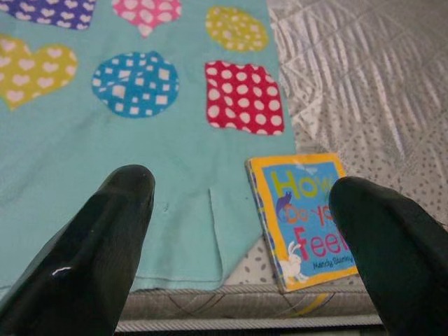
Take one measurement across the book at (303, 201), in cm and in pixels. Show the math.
True size ≈ 18.8 cm
Edge pixels: (291, 156), (325, 282)
Size in pixels = √((325 − 291)² + (282 − 156)²) = 131 px
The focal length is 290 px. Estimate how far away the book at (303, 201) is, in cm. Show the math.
Distance from the camera = focal length × true size ÷ size in pixels = 290 × 18.8 ÷ 131 = 41.6 cm
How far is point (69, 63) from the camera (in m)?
0.432
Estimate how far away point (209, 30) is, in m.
0.545
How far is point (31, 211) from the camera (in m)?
0.326
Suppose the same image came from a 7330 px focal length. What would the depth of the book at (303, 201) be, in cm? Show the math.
Distance from the camera = focal length × true size ÷ size in pixels = 7330 × 18.8 ÷ 131 = 1051.9 cm
